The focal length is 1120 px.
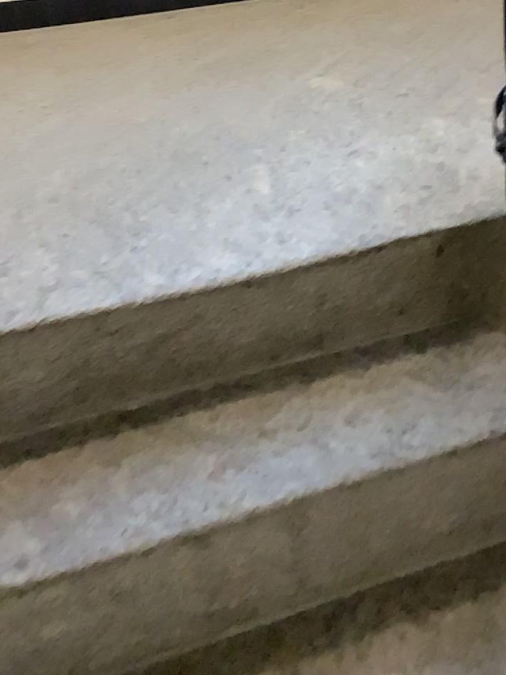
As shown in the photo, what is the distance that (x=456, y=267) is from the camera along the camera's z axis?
164 cm

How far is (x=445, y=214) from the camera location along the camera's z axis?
1.64 m

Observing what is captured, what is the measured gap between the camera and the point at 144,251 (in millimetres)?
1621

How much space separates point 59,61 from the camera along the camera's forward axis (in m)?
2.95

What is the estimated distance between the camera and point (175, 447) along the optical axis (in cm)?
141

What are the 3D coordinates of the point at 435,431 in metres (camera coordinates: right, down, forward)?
(0.22, 0.11, 1.39)

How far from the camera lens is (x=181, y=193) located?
1843 mm

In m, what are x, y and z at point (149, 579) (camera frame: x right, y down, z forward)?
(-0.11, 0.26, 1.28)

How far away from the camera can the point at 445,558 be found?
1.42 metres

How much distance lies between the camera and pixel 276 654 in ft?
4.31

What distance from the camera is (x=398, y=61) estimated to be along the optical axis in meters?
2.61

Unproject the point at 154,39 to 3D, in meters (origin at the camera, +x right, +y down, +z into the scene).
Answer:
(-0.28, -0.84, 3.12)

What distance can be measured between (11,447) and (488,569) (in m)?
0.62
